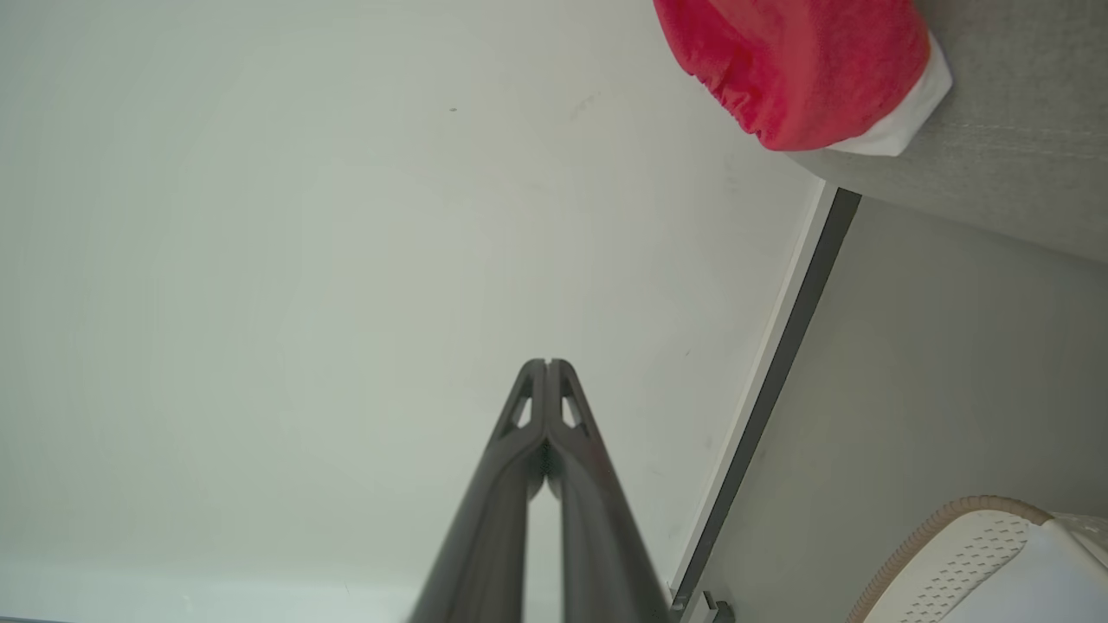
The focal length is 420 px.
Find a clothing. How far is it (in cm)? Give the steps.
Pixel: (795, 70)
Edge pixels: (697, 78), (951, 78)
Size in the image = 951 - 697 = 254 px
Physical size ~ 11.7 cm
Distance from the camera = focal length * physical size / size in the image = 420 * 11.7 / 254 = 19.3 cm
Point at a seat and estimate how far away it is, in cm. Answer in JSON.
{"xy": [1013, 155], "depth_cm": 15.6}
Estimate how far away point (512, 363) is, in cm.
71.2
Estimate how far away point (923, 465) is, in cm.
49.9
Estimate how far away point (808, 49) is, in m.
0.169
